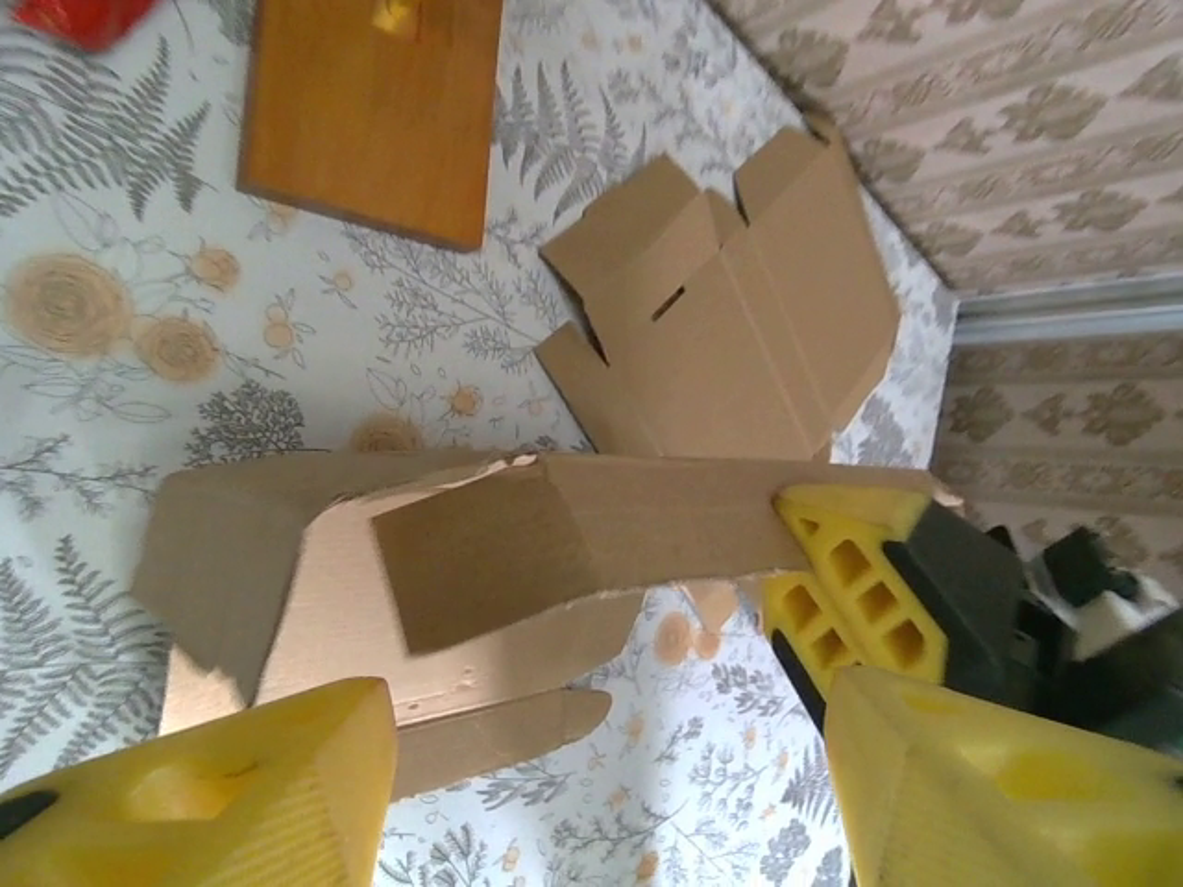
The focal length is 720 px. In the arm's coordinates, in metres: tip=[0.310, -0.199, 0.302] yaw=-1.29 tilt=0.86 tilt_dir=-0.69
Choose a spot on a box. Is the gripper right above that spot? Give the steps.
Box: pixel (466, 577)
Going straight down, the gripper lands at: (145, 529)
Offset right in the image ≈ 0.014 m
Offset up in the image ≈ 0.008 m, after correcting for the viewing angle (in raw pixels, the point is below the landing spot)
Image right, in the arm's axes = (cos(yaw), sin(yaw)) = (cos(-1.29), sin(-1.29)) = (0.277, -0.961)
Image up, in the arm's axes = (-sin(yaw), cos(yaw)) = (0.961, 0.277)
Move = offset right * image right + offset up * image up = 0.014 * (0.277, -0.961) + 0.008 * (0.961, 0.277) = (0.012, -0.011) m
New position = tip + move = (0.310, -0.199) + (0.012, -0.011) = (0.322, -0.210) m
Distance to move = sqrt(0.012^2 + (-0.011)^2) = 0.016 m
Lined up (within 0.02 m)? 0.016 < 0.02, so yes
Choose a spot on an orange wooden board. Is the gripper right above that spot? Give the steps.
Orange wooden board: pixel (366, 124)
Going straight down, the gripper lands at: (145, 529)
Offset right in the image ≈ 0.092 m
Offset up in the image ≈ 0.187 m
Image right, in the arm's axes = (cos(yaw), sin(yaw)) = (cos(-1.29), sin(-1.29)) = (0.277, -0.961)
Image up, in the arm's axes = (-sin(yaw), cos(yaw)) = (0.961, 0.277)
Move = offset right * image right + offset up * image up = 0.092 * (0.277, -0.961) + 0.187 * (0.961, 0.277) = (0.205, -0.037) m
New position = tip + move = (0.310, -0.199) + (0.205, -0.037) = (0.515, -0.236) m
Distance to move = sqrt(0.205^2 + (-0.037)^2) = 0.208 m
Lined up (within 0.02 m)? 0.208 >= 0.02, so no
